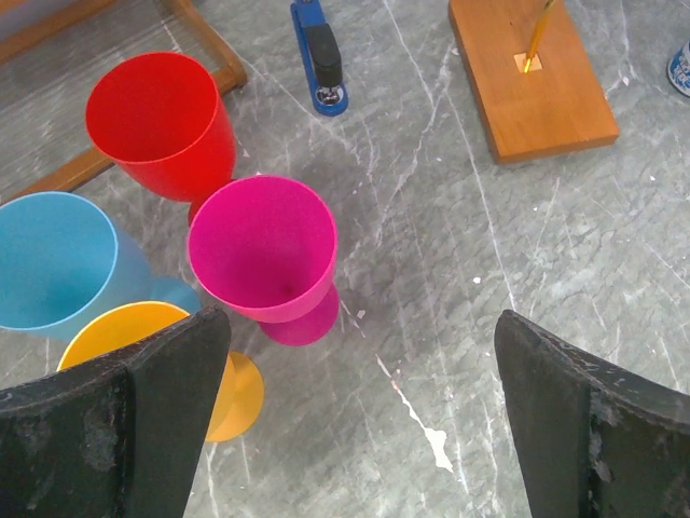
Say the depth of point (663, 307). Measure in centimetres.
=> 41.4
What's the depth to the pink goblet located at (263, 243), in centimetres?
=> 34.7
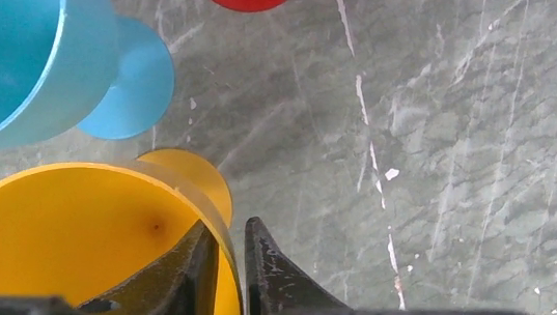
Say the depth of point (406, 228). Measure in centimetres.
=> 28.1
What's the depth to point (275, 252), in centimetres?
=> 11.1
